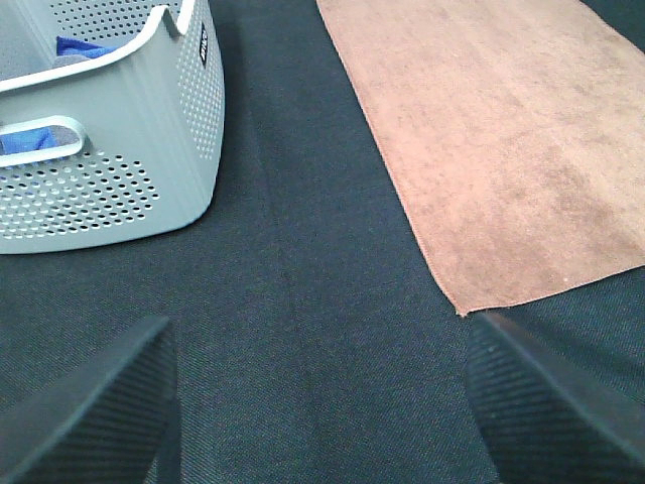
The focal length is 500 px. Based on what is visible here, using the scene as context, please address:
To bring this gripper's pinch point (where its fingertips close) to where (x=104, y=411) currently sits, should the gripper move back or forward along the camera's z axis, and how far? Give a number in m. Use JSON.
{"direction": "back", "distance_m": 0.039}

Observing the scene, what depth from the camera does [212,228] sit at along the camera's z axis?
463 millimetres

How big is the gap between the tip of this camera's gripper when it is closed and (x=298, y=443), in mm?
246

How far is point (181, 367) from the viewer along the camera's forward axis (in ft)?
1.241

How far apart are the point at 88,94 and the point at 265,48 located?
0.370m

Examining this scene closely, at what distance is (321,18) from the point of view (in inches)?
27.38

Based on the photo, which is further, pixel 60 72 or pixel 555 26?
pixel 555 26

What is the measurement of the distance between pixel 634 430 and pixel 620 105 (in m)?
0.546

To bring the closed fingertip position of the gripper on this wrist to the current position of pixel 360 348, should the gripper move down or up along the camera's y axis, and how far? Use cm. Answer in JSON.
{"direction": "down", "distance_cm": 6.5}

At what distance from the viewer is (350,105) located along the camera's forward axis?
0.565 meters

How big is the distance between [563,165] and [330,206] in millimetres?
225

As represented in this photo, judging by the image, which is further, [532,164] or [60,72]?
[532,164]

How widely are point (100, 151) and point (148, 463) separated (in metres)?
0.305

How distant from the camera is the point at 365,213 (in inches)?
18.13

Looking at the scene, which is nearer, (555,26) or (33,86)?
(33,86)

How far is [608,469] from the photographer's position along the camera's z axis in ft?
0.217

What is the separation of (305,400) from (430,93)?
371 mm

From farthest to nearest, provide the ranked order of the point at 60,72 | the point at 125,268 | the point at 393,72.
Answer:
the point at 393,72, the point at 125,268, the point at 60,72

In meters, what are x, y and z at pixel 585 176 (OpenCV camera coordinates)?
(0.245, -0.040, 0.465)

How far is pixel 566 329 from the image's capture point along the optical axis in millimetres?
375

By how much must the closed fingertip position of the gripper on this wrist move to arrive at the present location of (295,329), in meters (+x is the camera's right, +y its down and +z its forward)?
(-0.019, 0.054, 0.269)

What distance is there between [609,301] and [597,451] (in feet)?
1.203

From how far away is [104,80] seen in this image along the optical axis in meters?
0.321

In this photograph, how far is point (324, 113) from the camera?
0.560 meters

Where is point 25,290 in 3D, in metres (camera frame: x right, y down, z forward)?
(-0.258, 0.062, 0.439)

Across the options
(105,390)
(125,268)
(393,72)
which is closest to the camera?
(105,390)

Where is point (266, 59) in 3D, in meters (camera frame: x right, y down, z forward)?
(-0.069, -0.205, 0.641)
